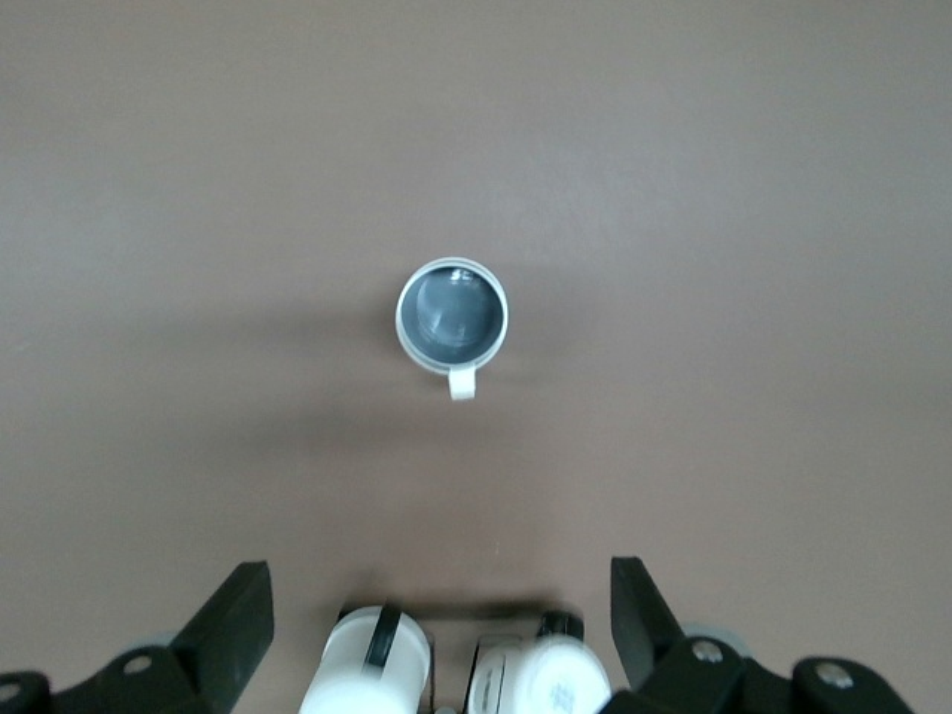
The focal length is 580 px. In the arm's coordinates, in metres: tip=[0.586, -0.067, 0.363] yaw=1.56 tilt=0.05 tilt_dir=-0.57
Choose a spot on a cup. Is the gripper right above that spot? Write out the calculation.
Cup: pixel (451, 305)
Spot straight below the gripper: (472, 373)
Gap right in the image ≈ -0.019 m
Gap up in the image ≈ 0.052 m
Image right, in the arm's axes = (cos(yaw), sin(yaw)) = (cos(1.56), sin(1.56)) = (0.011, 1.000)
Image up, in the arm's axes = (-sin(yaw), cos(yaw)) = (-1.000, 0.011)
Move = gap right × image right + gap up × image up = -0.019 × (0.011, 1.000) + 0.052 × (-1.000, 0.011) = (-0.052, -0.018) m
Target = tip + move = (0.586, -0.067) + (-0.052, -0.018) = (0.534, -0.085) m
Distance to move = √((-0.052)² + (-0.018)²) = 0.055 m
Lined up (within 0.02 m)? 0.055 ≥ 0.02, so no
